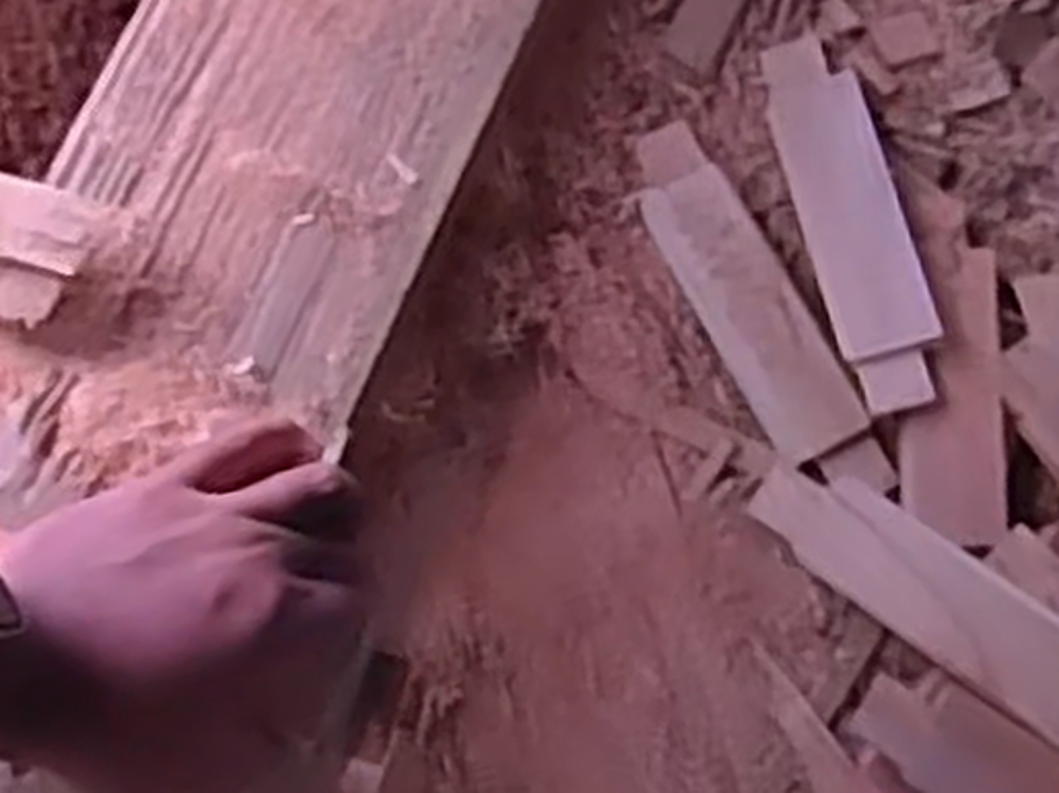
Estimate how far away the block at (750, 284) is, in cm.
135.2
